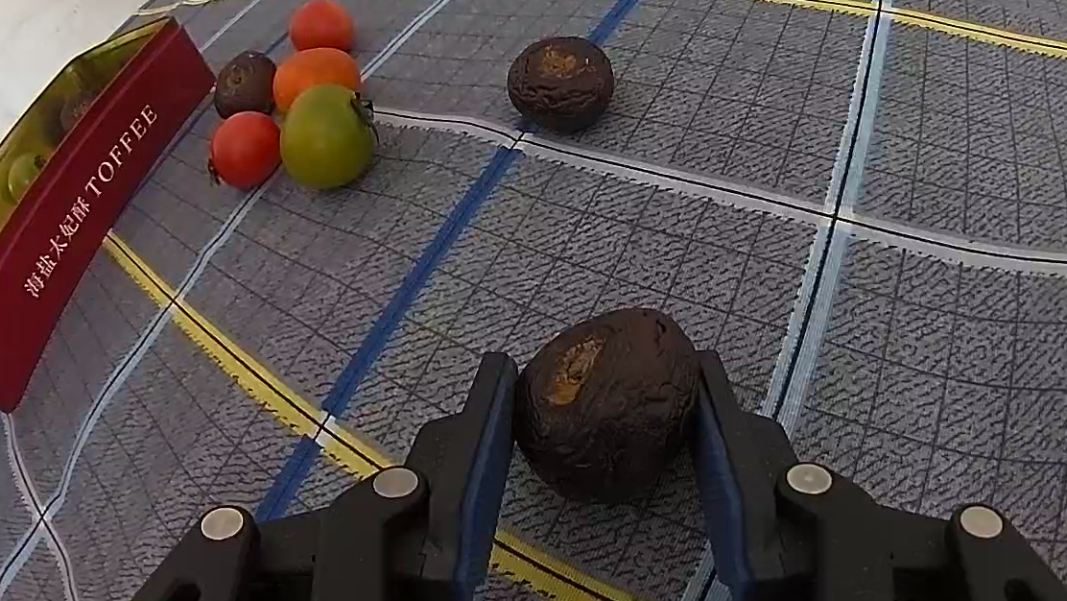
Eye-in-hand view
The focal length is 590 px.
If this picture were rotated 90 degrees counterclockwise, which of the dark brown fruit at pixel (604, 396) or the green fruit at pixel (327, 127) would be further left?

the green fruit

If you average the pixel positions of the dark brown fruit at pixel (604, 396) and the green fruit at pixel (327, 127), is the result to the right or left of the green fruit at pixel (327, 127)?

right

